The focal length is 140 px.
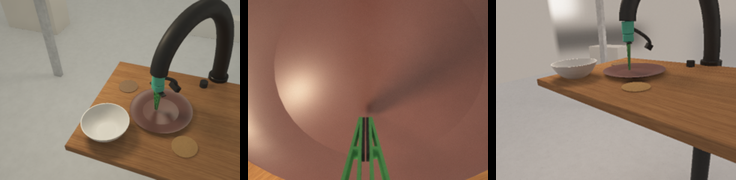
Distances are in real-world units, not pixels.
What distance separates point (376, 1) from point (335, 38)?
3.1 centimetres

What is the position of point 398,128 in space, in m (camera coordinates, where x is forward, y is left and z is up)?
(0.122, -0.027, -0.034)

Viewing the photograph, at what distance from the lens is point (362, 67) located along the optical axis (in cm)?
9.3

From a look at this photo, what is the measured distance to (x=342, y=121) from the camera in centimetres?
11.8

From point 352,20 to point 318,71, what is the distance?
0.131 feet

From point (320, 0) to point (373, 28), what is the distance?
0.103 ft

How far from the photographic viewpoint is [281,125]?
11.6cm

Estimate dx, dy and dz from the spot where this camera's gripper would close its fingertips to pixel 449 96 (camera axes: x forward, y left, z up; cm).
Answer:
(-0.1, -6.4, 1.9)

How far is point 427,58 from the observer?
90 mm

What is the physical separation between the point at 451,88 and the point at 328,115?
97 millimetres

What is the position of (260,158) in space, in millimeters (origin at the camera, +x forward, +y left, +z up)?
(125, 97, -62)

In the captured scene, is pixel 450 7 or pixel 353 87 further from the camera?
pixel 353 87

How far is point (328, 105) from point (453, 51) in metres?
0.096

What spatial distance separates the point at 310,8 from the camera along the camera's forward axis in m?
0.076

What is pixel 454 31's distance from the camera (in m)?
0.082

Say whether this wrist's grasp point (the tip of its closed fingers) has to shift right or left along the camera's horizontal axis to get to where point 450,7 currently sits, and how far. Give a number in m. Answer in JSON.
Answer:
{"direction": "right", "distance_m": 0.047}

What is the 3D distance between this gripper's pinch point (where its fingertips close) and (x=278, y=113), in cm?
7.0

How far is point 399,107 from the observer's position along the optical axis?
111 mm

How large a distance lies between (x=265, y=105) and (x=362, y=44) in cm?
8.7

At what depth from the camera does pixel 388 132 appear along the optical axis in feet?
0.408

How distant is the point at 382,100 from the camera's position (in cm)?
10.7

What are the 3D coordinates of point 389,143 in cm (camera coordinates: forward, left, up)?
(13.2, -2.0, -5.1)

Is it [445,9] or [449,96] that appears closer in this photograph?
[445,9]

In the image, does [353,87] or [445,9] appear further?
[353,87]
